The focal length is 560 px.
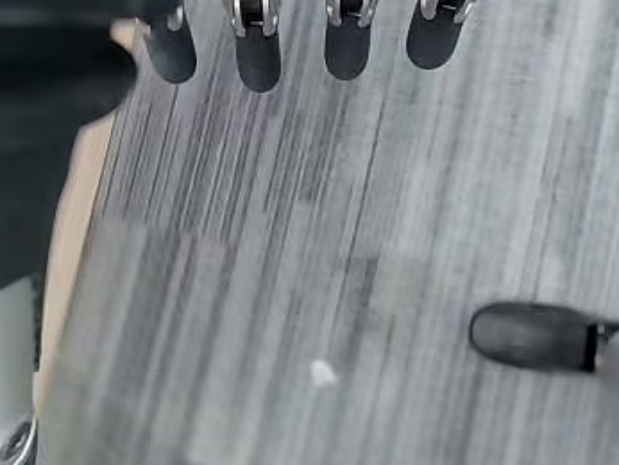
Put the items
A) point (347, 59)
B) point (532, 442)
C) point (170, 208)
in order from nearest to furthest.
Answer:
point (347, 59)
point (532, 442)
point (170, 208)

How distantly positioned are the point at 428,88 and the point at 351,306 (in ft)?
0.853

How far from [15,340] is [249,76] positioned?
0.421ft

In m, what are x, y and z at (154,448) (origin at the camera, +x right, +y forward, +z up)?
(-0.183, 0.664, -0.253)

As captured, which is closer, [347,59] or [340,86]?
[347,59]

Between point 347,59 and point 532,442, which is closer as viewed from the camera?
point 347,59

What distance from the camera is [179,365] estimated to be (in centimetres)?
66.9

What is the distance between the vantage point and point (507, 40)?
640 millimetres

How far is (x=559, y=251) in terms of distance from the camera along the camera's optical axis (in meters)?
0.612

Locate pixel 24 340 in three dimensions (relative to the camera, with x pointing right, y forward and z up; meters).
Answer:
(-0.034, 0.064, -0.013)

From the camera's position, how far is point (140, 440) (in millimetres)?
669

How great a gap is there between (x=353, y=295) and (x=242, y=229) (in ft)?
0.494

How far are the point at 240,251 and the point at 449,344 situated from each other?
0.819 feet

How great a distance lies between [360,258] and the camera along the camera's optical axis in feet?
2.113

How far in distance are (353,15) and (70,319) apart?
0.643 metres

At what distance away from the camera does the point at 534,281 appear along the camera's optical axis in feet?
2.009

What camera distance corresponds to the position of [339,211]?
654 millimetres

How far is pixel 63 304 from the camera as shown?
69.5 centimetres

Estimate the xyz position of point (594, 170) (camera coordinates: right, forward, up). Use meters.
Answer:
(0.287, 0.613, 0.065)

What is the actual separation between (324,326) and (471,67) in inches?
13.02

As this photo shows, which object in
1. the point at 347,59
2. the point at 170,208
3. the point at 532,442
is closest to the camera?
the point at 347,59

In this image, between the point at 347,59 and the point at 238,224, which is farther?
the point at 238,224

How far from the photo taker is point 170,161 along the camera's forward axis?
0.699 metres
